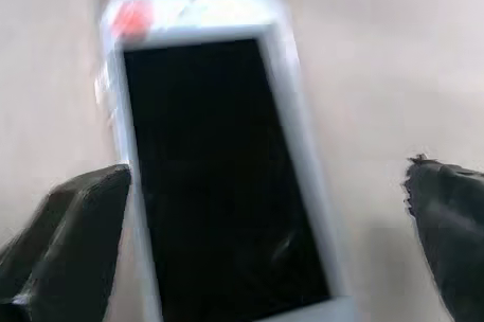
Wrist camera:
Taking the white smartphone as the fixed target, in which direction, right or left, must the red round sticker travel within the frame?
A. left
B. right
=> B. right
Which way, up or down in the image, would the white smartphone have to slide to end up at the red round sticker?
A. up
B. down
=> A. up
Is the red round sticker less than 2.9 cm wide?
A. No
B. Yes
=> B. Yes
